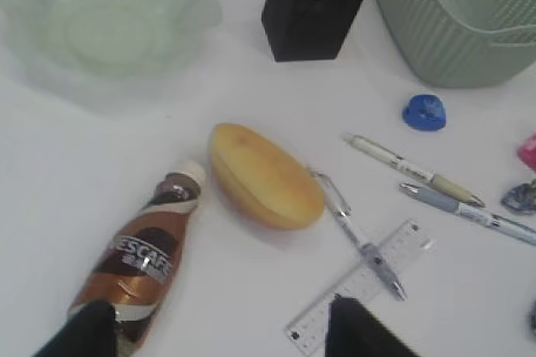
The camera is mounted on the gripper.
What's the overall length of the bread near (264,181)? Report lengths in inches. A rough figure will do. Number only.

4

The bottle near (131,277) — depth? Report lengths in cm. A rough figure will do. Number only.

40

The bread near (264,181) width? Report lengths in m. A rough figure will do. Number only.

0.06

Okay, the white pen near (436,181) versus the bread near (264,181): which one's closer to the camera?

bread

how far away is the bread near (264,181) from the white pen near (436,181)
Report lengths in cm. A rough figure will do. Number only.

20

